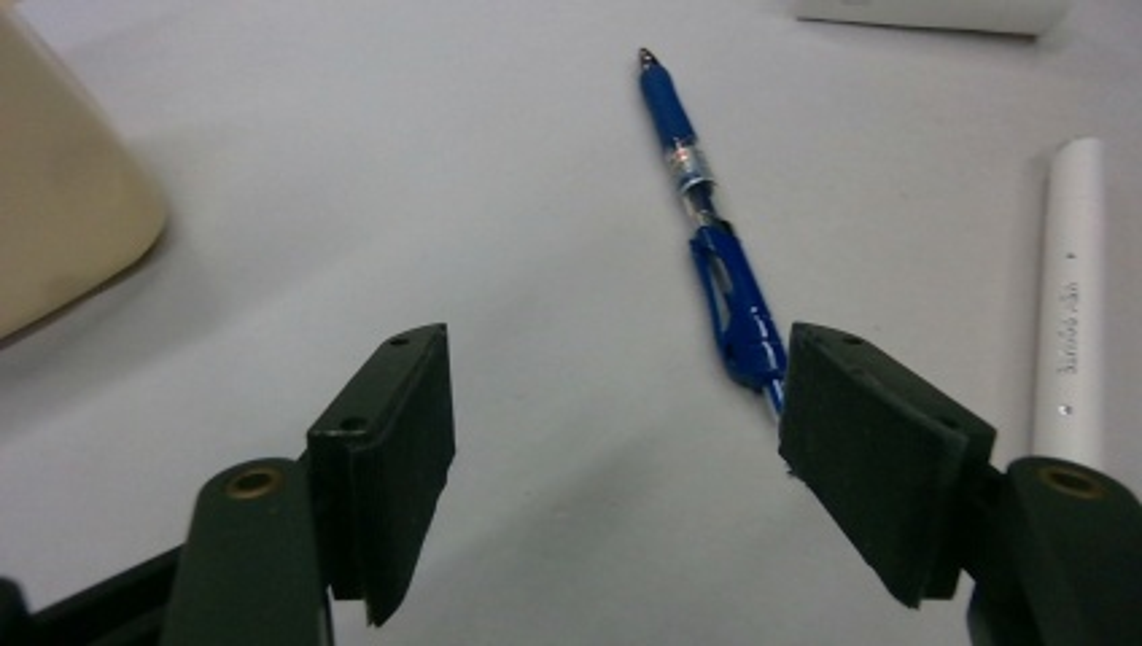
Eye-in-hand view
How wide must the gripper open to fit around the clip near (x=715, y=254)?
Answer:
14mm.
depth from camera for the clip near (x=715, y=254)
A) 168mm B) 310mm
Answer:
A)
